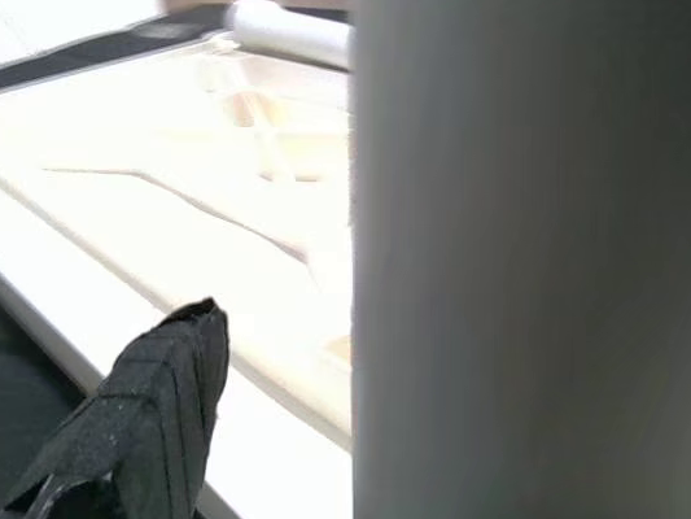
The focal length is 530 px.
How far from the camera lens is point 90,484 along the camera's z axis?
0.060m

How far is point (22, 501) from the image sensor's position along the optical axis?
63mm

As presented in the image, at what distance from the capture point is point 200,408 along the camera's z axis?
3.02 inches

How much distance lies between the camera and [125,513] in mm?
61

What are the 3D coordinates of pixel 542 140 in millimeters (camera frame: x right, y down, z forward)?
(16, -10, 44)

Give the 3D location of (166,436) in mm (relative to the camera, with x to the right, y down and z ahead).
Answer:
(-22, 21, 63)

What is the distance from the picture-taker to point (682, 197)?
0.132ft

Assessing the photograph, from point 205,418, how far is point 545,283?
0.197 ft

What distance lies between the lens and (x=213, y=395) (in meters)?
0.097

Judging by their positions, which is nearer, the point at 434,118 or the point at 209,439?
the point at 434,118

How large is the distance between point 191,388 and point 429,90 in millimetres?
49

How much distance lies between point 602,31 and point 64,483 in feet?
0.234

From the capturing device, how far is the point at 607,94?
0.131 feet

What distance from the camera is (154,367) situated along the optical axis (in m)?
0.067

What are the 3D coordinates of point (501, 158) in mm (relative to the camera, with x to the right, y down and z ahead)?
(14, -9, 47)

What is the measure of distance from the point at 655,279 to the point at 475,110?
0.021m

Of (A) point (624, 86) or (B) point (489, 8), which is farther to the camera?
(B) point (489, 8)

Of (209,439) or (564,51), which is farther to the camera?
(209,439)

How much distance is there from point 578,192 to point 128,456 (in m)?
0.056

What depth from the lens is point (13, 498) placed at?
0.064 meters
